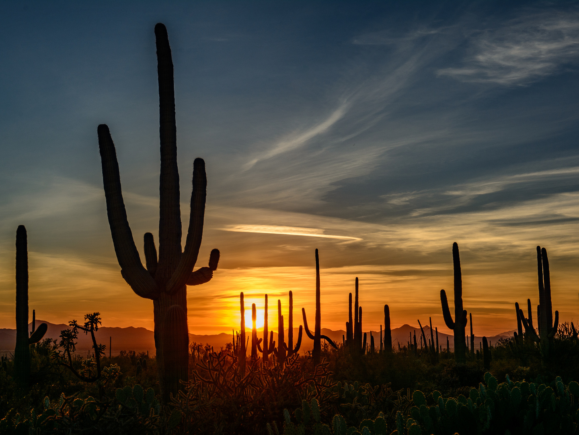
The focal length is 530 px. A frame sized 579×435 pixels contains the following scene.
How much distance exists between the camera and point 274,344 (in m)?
31.4

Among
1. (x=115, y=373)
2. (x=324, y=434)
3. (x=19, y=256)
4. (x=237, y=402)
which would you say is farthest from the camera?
(x=19, y=256)

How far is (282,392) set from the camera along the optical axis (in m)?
5.99

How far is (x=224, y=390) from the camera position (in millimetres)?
5887

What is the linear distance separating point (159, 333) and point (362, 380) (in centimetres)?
1196

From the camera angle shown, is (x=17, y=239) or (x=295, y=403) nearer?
(x=295, y=403)

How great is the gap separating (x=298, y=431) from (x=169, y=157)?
791cm

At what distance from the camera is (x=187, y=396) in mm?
5500

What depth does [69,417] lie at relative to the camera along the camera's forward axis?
474cm

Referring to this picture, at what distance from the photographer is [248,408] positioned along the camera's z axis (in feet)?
19.0

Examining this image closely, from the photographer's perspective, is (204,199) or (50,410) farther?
(204,199)

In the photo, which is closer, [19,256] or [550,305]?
[19,256]

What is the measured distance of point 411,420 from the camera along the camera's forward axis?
4804 mm

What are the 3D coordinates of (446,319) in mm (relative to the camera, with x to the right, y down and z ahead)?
(7552, 4889, 25494)

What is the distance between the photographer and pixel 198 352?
7787mm

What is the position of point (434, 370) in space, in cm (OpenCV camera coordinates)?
(702, 737, 2557)

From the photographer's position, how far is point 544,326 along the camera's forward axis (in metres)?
26.3

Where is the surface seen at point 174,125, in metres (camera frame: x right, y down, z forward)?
(-2.61, -2.09, 11.83)

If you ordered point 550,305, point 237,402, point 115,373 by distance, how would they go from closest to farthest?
1. point 237,402
2. point 115,373
3. point 550,305

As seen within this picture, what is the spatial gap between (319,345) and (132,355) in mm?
13169

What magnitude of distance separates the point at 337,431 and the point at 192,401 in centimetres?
179

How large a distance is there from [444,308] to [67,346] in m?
17.7

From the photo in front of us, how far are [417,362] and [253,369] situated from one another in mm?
18700
